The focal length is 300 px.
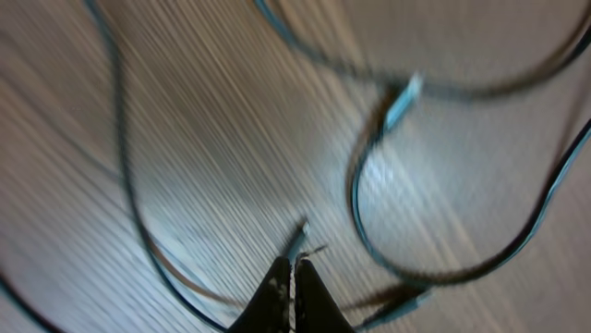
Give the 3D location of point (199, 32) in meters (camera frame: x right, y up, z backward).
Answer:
(-0.055, 0.076, -0.170)

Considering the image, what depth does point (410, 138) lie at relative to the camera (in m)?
0.186

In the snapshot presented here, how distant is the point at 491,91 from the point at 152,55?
20.3 centimetres

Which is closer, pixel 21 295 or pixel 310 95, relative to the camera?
pixel 310 95

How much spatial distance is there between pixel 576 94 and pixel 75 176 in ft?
1.035

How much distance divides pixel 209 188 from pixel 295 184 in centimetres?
5.4

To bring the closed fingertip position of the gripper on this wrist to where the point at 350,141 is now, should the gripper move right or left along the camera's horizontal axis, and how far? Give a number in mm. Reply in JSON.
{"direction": "right", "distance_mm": 34}

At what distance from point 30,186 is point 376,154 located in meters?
0.216

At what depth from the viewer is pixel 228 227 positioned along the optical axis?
195mm

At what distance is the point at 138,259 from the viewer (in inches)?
7.75

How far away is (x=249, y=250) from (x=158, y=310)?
78 millimetres

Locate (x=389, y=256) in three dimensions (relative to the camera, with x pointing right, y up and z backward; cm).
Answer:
(6.3, -6.1, -20.2)

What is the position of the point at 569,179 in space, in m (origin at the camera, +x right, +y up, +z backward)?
(0.180, -0.009, -0.195)

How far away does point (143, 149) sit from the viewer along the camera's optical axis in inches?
7.19

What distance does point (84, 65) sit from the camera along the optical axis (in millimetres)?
171

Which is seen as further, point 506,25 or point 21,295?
point 21,295

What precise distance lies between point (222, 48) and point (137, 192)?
103 mm

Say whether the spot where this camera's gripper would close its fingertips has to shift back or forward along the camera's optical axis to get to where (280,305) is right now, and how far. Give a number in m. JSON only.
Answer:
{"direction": "back", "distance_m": 0.028}

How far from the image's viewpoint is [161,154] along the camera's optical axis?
0.184 m

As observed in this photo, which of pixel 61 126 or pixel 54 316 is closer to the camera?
pixel 61 126

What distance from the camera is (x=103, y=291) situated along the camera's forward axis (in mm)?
201

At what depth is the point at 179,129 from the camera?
0.593 ft

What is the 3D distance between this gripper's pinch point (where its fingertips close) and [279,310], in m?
0.033

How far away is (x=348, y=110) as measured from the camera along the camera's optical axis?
0.182m

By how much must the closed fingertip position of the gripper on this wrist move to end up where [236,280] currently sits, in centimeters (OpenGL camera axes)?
(-3.9, -4.3, -10.7)
